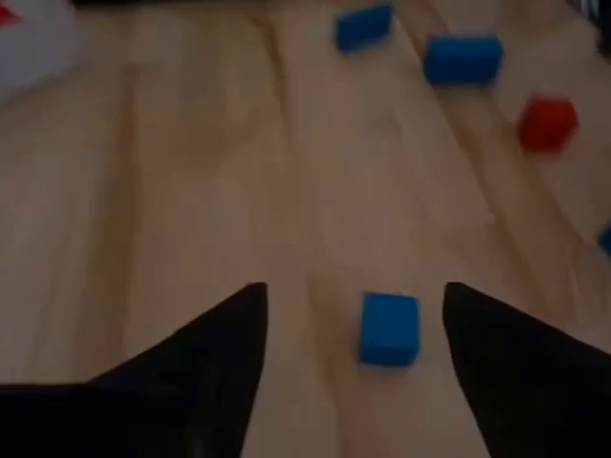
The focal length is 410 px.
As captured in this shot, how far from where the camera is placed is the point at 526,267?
0.843ft

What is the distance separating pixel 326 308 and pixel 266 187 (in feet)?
0.343

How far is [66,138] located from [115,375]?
0.339m

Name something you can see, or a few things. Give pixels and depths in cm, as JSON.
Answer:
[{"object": "small blue block", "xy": [390, 328], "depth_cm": 20.6}]

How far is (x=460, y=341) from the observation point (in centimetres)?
9.5

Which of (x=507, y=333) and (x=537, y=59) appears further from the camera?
(x=537, y=59)

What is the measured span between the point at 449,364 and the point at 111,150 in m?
0.292

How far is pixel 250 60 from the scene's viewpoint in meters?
0.395

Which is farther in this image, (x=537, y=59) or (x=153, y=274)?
(x=537, y=59)

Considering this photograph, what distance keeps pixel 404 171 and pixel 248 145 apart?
123 millimetres

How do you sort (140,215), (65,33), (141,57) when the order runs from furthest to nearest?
(141,57), (65,33), (140,215)

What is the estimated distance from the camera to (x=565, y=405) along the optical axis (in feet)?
0.197

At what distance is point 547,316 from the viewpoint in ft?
0.781

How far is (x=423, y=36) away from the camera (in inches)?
16.19

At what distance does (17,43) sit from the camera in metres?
0.350

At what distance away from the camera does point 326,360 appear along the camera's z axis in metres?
0.229

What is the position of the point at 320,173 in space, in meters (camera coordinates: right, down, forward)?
(0.011, -0.041, 0.309)

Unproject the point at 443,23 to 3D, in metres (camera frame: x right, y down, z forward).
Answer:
(0.145, -0.215, 0.424)
